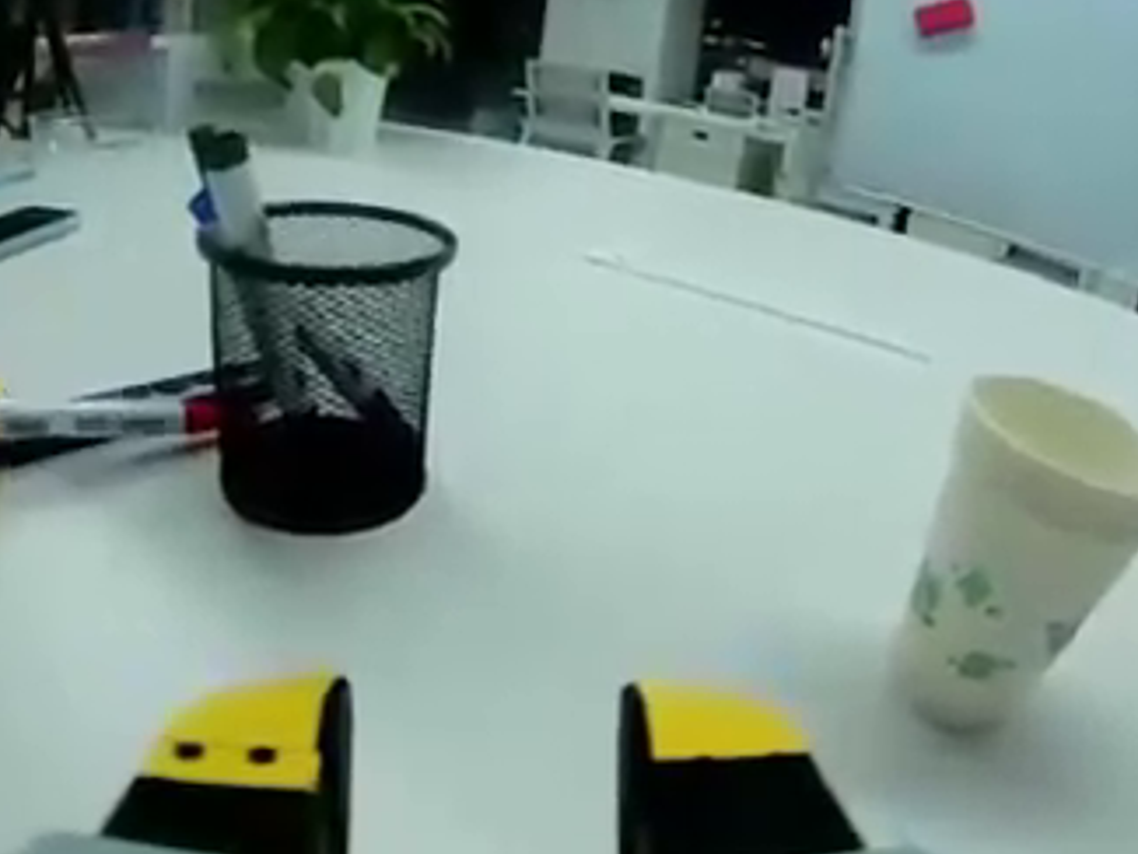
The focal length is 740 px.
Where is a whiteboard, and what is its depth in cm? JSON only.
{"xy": [1094, 127], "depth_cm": 91.5}
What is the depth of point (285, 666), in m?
0.186
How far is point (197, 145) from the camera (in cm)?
20.3
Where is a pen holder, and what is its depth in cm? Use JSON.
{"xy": [323, 320], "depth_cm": 21.5}
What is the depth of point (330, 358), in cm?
22.2
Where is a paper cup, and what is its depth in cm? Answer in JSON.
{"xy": [1055, 495], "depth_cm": 13.6}
